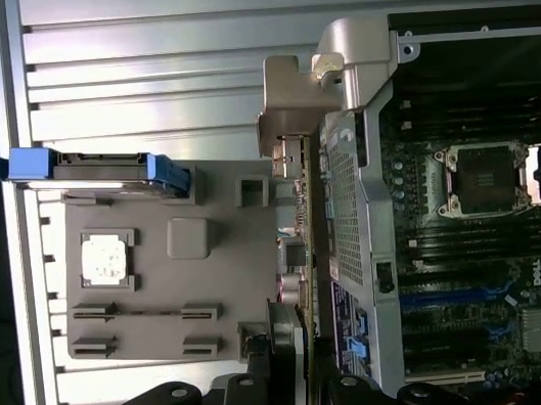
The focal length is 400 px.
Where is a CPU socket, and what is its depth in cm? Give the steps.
Location: (485, 173)
Opposite edges: (446, 182), (524, 177)
Size in pixels = √((524 - 446)² + (182 - 177)²) = 78 px
Physical size ≈ 8.0 cm
Distance = focal length · physical size / size in pixels = 400 · 8.0 / 78 = 41.0 cm
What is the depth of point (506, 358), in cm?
41.5
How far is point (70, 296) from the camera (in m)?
0.415
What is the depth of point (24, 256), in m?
0.423
